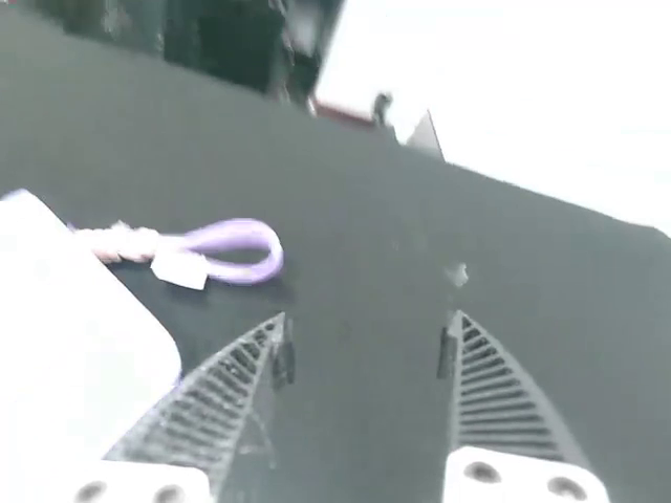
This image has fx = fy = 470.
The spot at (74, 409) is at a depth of 22.1 centimetres.
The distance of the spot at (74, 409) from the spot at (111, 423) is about 1.8 centimetres.
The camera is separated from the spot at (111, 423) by 22.1 centimetres.
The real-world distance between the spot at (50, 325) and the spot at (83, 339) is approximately 1.8 centimetres.
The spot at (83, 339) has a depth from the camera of 24.1 centimetres.
